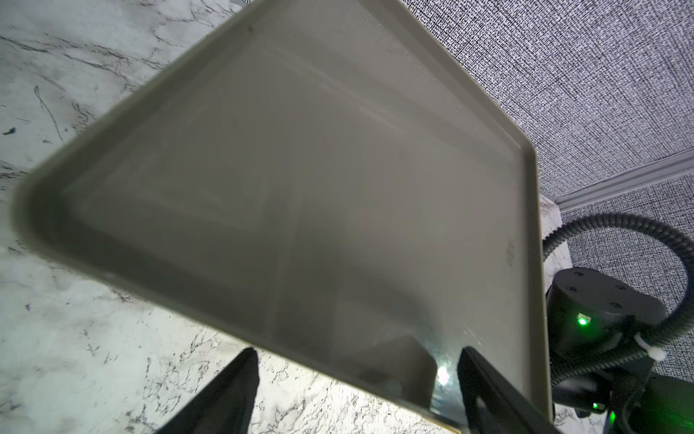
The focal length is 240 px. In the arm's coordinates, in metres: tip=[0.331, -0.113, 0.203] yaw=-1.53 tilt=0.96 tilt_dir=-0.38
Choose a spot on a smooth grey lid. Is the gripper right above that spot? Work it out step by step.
Smooth grey lid: at (302, 192)
Where the gripper would land: (352, 356)
Error right in the image: about -0.027 m
Error up in the image: about 0.059 m
Image right, in the arm's axes = (cos(yaw), sin(yaw)) = (cos(-1.53), sin(-1.53)) = (0.041, -0.999)
Image up, in the arm's axes = (-sin(yaw), cos(yaw)) = (0.999, 0.041)
Move = error right * image right + error up * image up = -0.027 * (0.041, -0.999) + 0.059 * (0.999, 0.041) = (0.058, 0.029) m
Goal = tip + move = (0.331, -0.113) + (0.058, 0.029) = (0.389, -0.084) m
Length of the move = sqrt(0.058^2 + 0.029^2) = 0.065 m
Lined up (within 0.02 m)? 0.065 >= 0.02, so no
